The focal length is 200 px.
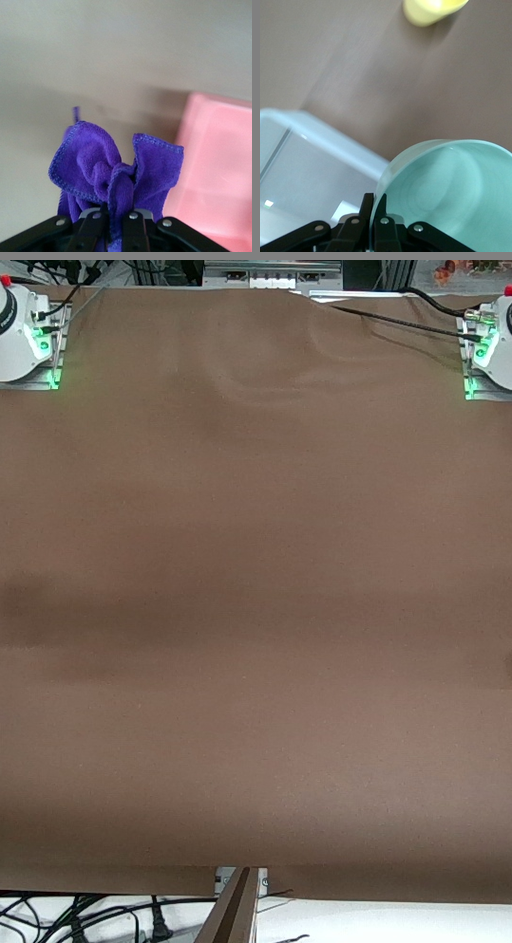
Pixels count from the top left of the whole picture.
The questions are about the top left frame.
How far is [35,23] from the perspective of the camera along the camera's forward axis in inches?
11.97

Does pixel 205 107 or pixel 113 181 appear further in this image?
pixel 205 107

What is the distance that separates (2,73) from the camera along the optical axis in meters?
0.335

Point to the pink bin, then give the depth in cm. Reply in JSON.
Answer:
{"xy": [238, 174], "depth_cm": 37.9}

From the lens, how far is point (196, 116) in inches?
13.42

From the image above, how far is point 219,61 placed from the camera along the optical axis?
307mm

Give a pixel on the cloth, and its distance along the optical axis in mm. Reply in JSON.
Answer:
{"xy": [115, 176], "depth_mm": 131}

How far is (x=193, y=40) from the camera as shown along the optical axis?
0.298 m

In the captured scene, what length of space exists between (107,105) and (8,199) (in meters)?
0.307

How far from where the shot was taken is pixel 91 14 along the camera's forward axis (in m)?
0.295

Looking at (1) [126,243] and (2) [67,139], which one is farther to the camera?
(2) [67,139]

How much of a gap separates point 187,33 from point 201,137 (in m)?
0.175

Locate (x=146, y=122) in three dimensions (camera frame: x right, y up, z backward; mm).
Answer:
(35, 6, -353)

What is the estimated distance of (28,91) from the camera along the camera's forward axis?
342mm

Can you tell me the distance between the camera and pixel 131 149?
374mm

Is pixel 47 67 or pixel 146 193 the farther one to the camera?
pixel 47 67

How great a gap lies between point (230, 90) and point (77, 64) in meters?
0.249

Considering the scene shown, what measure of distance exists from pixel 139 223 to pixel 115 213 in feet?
0.055

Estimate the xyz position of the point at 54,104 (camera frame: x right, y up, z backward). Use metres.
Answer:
(-0.121, 0.037, -0.348)
